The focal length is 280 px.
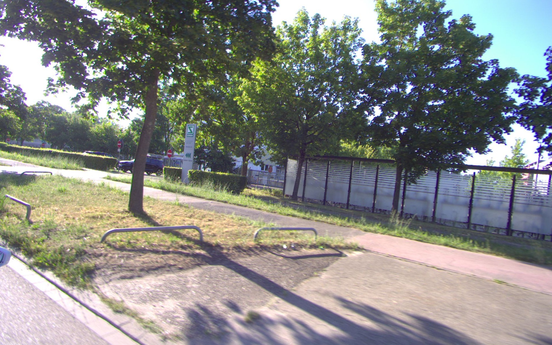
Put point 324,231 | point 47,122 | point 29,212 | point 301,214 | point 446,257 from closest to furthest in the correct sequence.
1. point 29,212
2. point 446,257
3. point 324,231
4. point 301,214
5. point 47,122

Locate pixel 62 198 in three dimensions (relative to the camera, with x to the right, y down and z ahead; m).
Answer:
(-6.76, 0.55, 8.91)

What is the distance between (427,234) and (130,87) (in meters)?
8.93

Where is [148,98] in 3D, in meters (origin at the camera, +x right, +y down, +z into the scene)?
(-3.30, -2.02, 7.25)

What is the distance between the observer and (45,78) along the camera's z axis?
581cm

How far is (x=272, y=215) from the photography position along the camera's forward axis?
989 cm

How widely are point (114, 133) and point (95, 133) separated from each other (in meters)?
3.52

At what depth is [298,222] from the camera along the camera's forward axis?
29.2 feet

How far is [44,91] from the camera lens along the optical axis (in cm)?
597

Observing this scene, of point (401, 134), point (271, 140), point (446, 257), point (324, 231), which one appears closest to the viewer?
point (446, 257)

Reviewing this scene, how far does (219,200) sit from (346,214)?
570 centimetres

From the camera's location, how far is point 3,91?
19273 mm

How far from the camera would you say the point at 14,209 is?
6.42 m

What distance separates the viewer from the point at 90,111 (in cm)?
702

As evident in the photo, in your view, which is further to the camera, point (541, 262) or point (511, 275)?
point (541, 262)

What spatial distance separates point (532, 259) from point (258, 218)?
23.4 ft

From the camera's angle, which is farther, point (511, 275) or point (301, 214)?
point (301, 214)

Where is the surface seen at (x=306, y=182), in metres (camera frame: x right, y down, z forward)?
(1.89, 0.15, 18.36)

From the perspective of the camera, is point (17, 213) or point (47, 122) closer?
point (17, 213)

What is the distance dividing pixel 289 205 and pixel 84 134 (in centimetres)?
6346

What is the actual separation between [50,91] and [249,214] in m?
6.00

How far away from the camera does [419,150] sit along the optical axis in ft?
41.1

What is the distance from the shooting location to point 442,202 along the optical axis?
47.0ft
